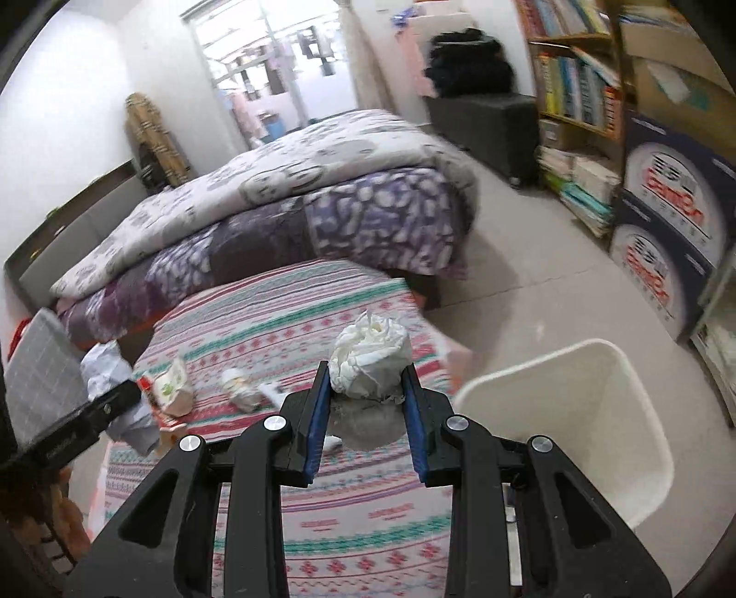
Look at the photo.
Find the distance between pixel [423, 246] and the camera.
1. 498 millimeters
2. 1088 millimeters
1
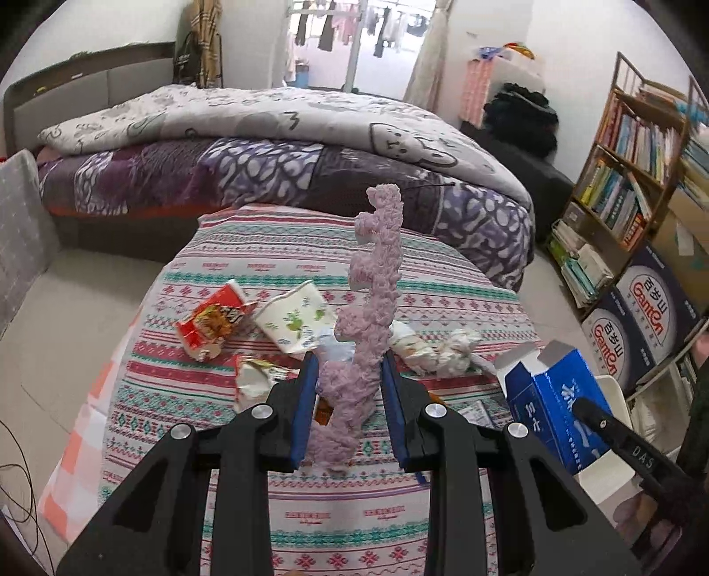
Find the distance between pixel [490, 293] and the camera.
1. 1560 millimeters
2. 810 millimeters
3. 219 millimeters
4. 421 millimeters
4
